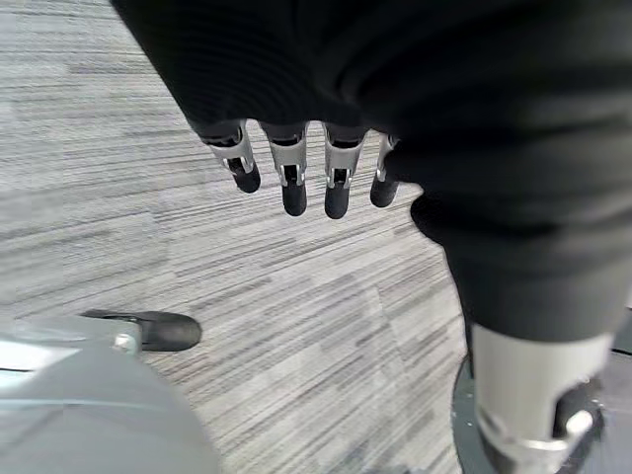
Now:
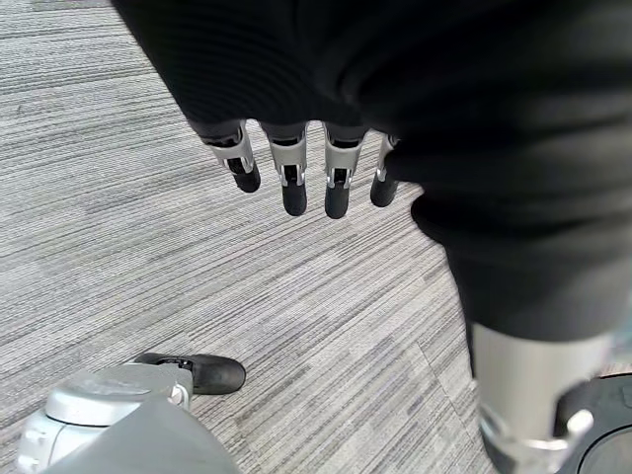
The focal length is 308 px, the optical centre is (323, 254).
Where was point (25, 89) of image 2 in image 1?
out of view
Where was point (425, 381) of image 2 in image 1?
[377, 322]
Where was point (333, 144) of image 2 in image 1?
on the gripper
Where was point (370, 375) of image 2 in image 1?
[327, 303]
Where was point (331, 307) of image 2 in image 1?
[301, 233]
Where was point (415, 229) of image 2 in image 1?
hidden
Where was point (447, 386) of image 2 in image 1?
[397, 332]
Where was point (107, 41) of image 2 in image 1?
out of view
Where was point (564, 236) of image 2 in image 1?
on the gripper
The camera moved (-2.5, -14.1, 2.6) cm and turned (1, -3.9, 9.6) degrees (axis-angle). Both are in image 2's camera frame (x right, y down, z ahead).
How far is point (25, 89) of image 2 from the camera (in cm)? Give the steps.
Same point in image 1: out of view, so can't triangulate
Estimated depth ≈ 48.6 cm
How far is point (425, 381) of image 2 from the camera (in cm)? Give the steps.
Same point in image 1: (377, 322)
Lens distortion: small
With the camera's turn undone = (377, 322) rotated by (-1, 3.9, -9.6) degrees = (410, 317)
Disparity in y = 317 - 381 = -64 px
Pixels from centre = 317 - 254 = 63 px
Depth = (focal length * move down - pixels from centre * move ahead) / disparity = (308 * (-14.1) - 63 * 2.6) / (-64) = (-4342.8 - 163.8) / (-64) = -4506.6 / (-64) = 70.4 cm
